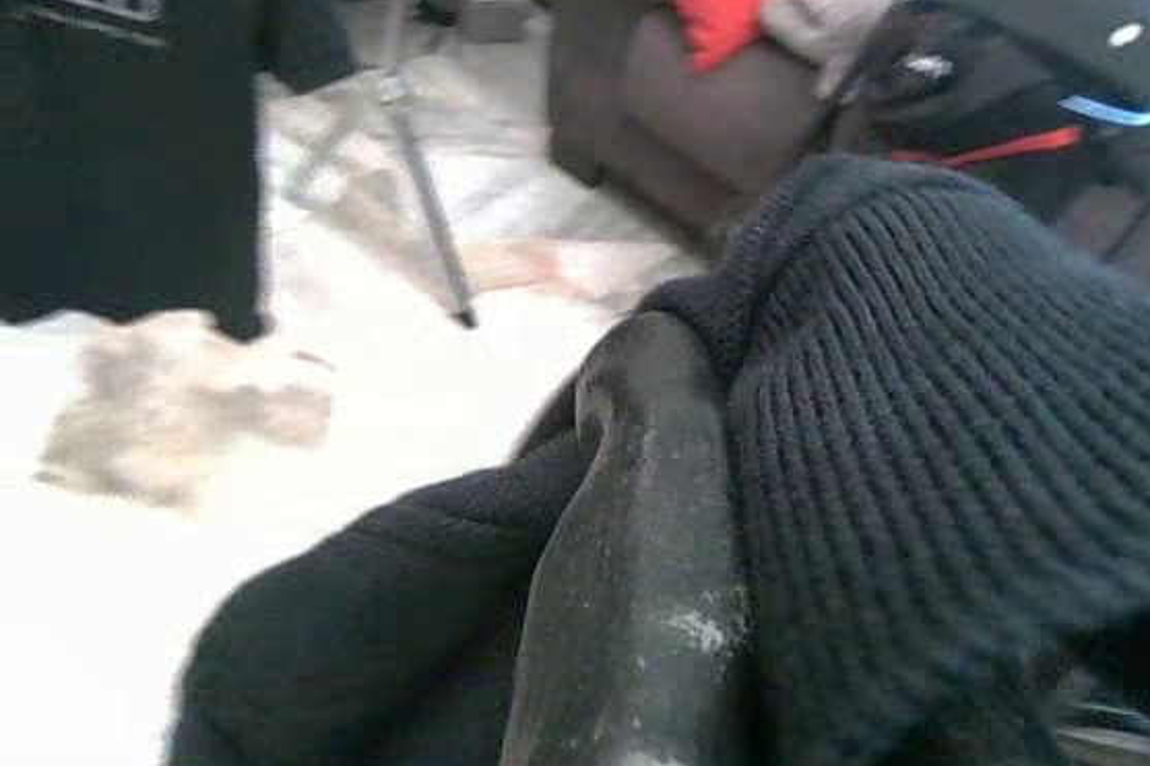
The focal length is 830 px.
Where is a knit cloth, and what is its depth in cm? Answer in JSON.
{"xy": [864, 327], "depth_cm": 6.8}
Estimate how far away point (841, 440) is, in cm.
6.1
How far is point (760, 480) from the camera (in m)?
0.063
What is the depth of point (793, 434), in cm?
6.4
